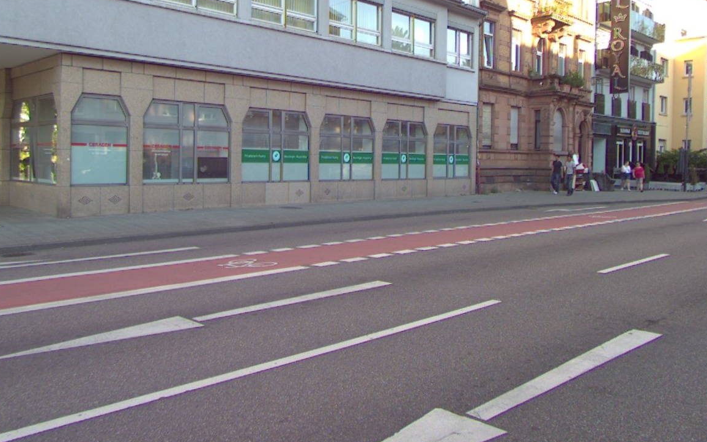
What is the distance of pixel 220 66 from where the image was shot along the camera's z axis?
56.1 ft

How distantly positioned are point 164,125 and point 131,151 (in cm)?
128

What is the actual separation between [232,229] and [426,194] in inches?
496

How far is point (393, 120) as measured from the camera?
24.8m

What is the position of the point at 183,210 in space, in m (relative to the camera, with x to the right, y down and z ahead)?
(-4.69, -0.26, 16.32)

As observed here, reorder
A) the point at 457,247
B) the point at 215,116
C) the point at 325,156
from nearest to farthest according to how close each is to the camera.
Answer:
1. the point at 457,247
2. the point at 215,116
3. the point at 325,156

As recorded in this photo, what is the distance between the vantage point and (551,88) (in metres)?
31.2

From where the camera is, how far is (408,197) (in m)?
23.8

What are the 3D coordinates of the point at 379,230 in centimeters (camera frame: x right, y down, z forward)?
(56, 21, 1437)

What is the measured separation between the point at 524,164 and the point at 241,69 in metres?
18.4

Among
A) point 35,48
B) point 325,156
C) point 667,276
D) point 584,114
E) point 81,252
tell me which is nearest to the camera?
point 667,276

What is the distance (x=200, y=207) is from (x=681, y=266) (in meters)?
11.9

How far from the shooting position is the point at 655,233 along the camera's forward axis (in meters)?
14.8

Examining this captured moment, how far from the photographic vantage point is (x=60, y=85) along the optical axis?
13.9 metres

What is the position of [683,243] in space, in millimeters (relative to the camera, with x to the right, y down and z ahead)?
(6404, 382, 12917)

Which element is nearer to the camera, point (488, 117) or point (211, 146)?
point (211, 146)

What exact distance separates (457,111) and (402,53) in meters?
4.90

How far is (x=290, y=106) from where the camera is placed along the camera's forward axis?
64.7 feet

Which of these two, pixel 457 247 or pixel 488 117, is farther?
pixel 488 117

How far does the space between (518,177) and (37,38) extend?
79.5 ft

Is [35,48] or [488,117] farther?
[488,117]

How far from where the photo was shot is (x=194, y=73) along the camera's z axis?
1679cm

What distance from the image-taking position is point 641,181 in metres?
35.6
